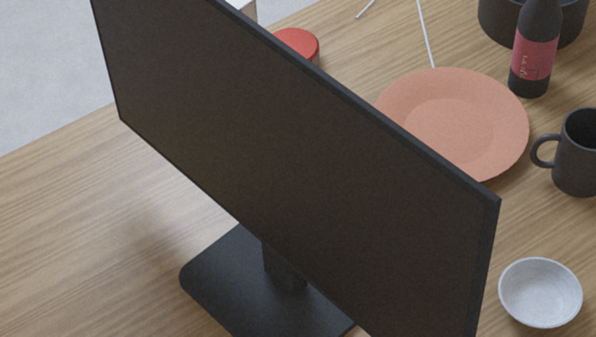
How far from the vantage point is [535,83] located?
4.980 ft

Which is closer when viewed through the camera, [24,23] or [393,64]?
[393,64]

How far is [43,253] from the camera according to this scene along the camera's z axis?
1399 mm

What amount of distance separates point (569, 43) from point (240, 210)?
2.113ft

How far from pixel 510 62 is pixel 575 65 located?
9.7 centimetres

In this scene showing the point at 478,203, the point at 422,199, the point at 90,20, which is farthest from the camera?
the point at 90,20

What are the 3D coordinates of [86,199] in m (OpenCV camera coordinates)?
(-0.294, 0.043, 1.454)

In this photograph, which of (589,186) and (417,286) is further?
(589,186)

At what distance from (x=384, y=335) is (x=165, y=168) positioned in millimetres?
469

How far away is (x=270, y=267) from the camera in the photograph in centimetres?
133.2

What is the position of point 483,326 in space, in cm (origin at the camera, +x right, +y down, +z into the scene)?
(23.1, 19.7, 130.6)

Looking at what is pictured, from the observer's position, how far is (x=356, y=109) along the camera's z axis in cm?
92.2

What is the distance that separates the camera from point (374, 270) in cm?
108.1

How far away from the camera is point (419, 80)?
1.55 metres

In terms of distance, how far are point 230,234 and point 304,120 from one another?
16.64 inches

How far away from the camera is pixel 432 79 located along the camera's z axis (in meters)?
1.55

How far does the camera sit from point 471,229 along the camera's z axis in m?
0.89
